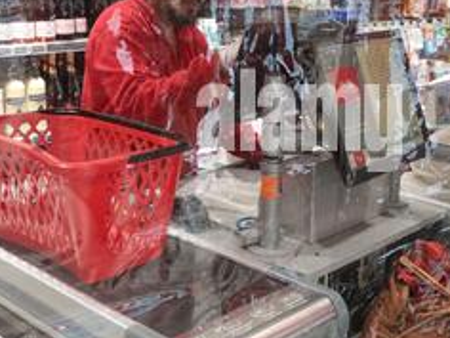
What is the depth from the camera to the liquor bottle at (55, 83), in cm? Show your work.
Opposite edges: (52, 54), (57, 106)
Real size across the line of sight ≈ 25.7 cm
Size in pixels = √((57 - 52)² + (106 - 54)²) = 52 px
Focal length ≈ 720 px
Depth = focal length × real size / size in pixels = 720 × 25.7 / 52 = 355.8 cm
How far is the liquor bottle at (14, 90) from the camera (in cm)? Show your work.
Opposite edges: (14, 60), (14, 112)
Real size across the line of sight ≈ 23.1 cm
Size in pixels = 112 - 60 = 52 px
Depth = focal length × real size / size in pixels = 720 × 23.1 / 52 = 319.8 cm
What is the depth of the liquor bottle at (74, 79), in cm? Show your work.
Opposite edges: (75, 52), (74, 106)
Real size across the line of sight ≈ 26.8 cm
Size in pixels = √((75 - 74)² + (106 - 52)²) = 54 px
Depth = focal length × real size / size in pixels = 720 × 26.8 / 54 = 357.3 cm
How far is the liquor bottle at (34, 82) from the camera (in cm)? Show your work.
Opposite edges: (32, 60), (33, 110)
Real size across the line of sight ≈ 22.6 cm
Size in pixels = √((33 - 32)² + (110 - 60)²) = 50 px
Depth = focal length × real size / size in pixels = 720 × 22.6 / 50 = 325.4 cm
